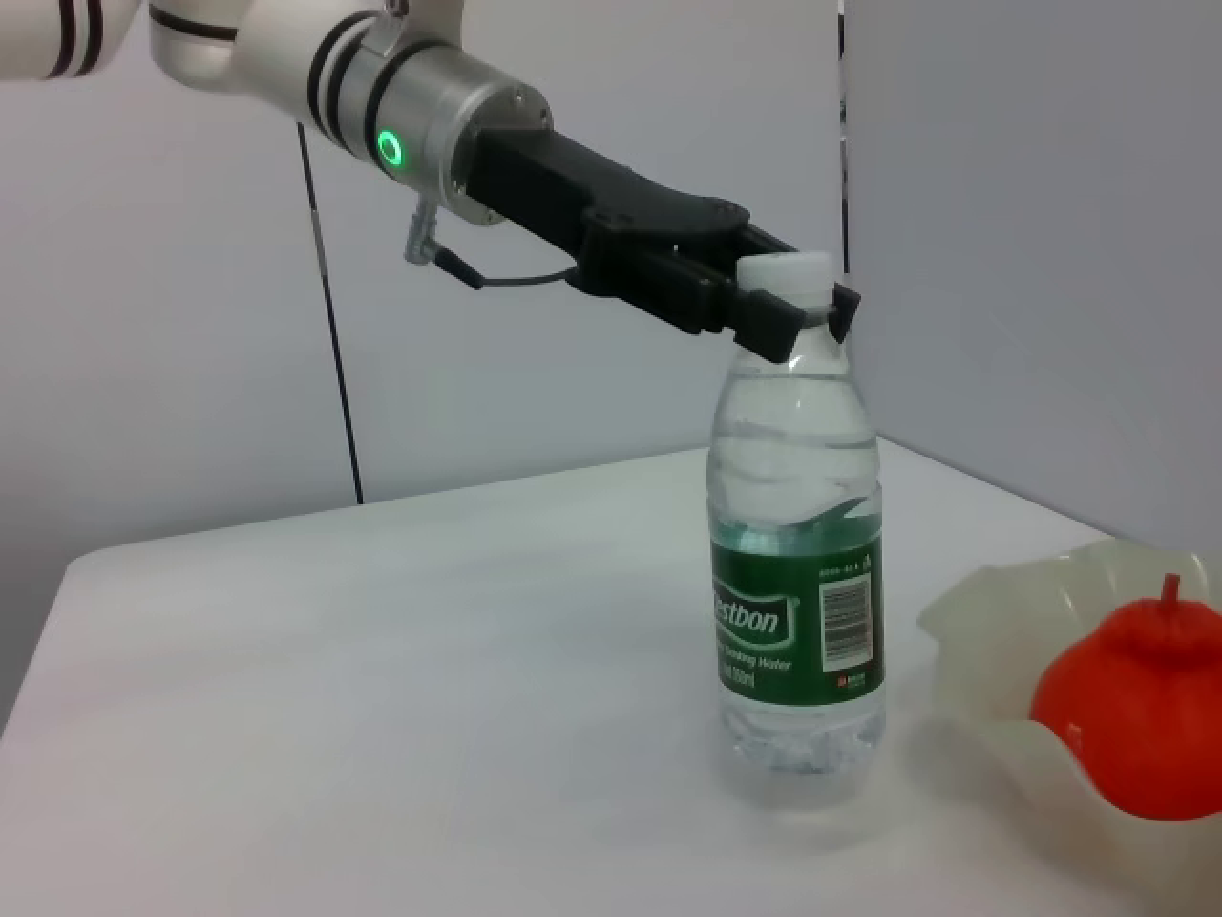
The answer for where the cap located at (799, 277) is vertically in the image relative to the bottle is up.
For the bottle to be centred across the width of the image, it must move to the left.
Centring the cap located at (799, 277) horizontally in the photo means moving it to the left.
